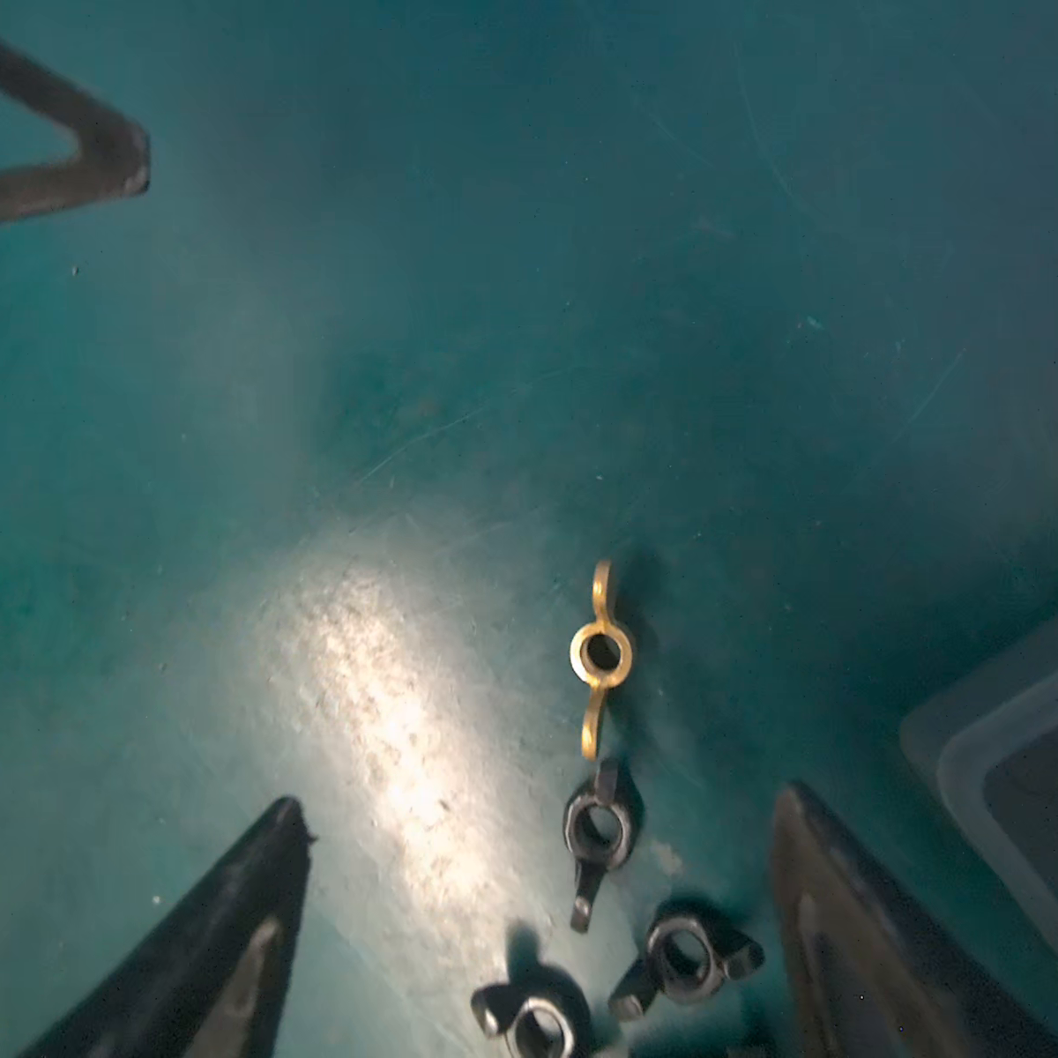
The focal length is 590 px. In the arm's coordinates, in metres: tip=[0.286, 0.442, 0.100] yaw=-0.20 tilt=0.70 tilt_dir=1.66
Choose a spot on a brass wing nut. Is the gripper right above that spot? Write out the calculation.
Brass wing nut: at (599, 653)
Where the gripper would land: (597, 762)
Gap right in the picture ≈ 0.001 m
Gap up in the picture ≈ 0.028 m
Picture right, in the arm's axes = (cos(yaw), sin(yaw)) = (cos(-0.20), sin(-0.20)) = (0.980, -0.199)
Picture up, in the arm's axes = (-sin(yaw), cos(yaw)) = (0.199, 0.980)
Move = gap right × picture right + gap up × picture up = 0.001 × (0.980, -0.199) + 0.028 × (0.199, 0.980) = (0.007, 0.027) m
Target = tip + move = (0.286, 0.442) + (0.007, 0.027) = (0.293, 0.469) m
Distance to move = √(0.007² + 0.027²) = 0.028 m
Lined up (within 0.02 m)? 0.028 ≥ 0.02, so no
